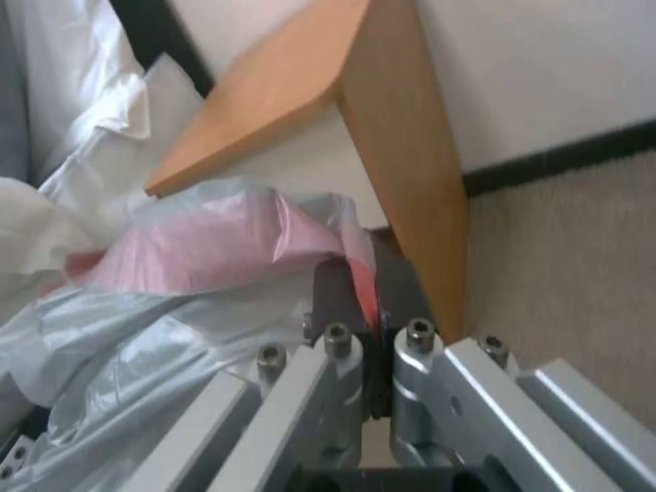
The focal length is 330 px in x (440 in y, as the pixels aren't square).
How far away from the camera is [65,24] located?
595mm

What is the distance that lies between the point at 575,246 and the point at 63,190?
0.864 meters

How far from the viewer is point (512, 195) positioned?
2.315 feet

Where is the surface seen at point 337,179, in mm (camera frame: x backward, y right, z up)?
(-422, 11, 62)

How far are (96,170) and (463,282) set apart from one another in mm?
683

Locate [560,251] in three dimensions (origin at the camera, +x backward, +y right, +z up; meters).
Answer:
(-0.589, 0.416, -0.010)

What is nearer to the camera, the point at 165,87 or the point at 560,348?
the point at 560,348

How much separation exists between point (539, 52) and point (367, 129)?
41.2cm

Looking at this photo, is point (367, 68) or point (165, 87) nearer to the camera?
point (367, 68)

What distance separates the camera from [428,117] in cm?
57.7

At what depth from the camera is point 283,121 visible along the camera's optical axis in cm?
36.8

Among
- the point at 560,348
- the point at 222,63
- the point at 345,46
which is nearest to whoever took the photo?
the point at 345,46

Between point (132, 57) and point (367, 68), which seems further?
point (132, 57)

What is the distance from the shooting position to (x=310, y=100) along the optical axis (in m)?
0.345

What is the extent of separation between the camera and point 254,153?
43.1cm

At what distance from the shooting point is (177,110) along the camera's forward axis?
673 mm

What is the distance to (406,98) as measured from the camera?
0.495 meters

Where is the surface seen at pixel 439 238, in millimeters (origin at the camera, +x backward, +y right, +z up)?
(-562, 188, 7)

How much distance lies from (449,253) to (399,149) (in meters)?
0.216

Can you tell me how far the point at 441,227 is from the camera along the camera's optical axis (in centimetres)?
57.3

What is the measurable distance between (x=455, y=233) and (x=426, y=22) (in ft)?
0.976

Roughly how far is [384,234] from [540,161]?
1.439 feet

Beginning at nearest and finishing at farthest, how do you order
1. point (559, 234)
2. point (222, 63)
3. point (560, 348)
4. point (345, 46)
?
1. point (345, 46)
2. point (560, 348)
3. point (559, 234)
4. point (222, 63)
